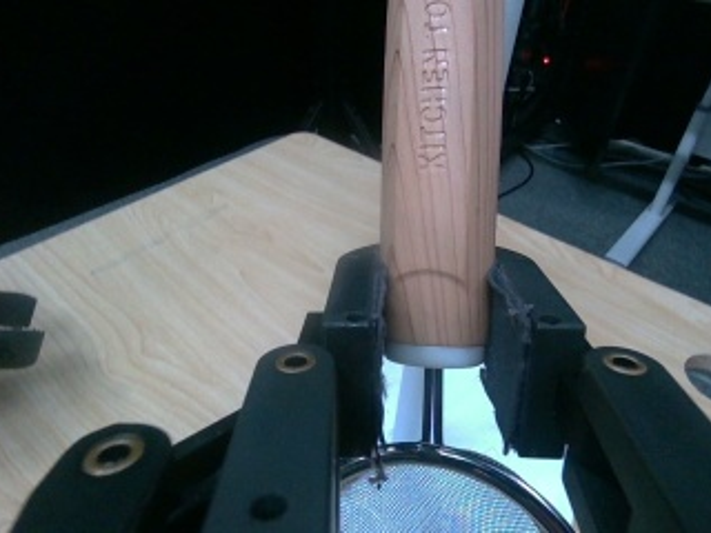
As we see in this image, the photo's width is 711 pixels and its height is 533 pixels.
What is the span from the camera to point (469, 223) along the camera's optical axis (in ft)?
0.31

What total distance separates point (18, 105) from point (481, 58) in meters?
1.34

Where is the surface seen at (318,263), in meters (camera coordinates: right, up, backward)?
(-0.034, 0.003, -0.465)

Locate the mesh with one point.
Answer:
[436, 503]

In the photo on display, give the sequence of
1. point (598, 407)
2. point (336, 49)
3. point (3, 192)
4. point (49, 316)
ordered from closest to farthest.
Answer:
point (598, 407)
point (49, 316)
point (3, 192)
point (336, 49)

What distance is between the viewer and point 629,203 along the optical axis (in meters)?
1.61

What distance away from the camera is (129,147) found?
1348 mm

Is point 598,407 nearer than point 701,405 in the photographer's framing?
Yes

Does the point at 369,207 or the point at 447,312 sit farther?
the point at 369,207

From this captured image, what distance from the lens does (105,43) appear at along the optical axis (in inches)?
46.79

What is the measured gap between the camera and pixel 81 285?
0.44 metres

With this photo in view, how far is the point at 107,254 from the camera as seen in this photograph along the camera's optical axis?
0.47m

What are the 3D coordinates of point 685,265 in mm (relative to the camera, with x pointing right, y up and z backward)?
(962, 3, -1345)

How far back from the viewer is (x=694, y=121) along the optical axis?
1320mm

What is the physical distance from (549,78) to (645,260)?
0.89 meters

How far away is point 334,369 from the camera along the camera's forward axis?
7.0cm

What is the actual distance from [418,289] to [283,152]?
22.60 inches

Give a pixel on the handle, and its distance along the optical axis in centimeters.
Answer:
(443,167), 9.2 centimeters

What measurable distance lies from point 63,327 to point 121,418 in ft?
0.37
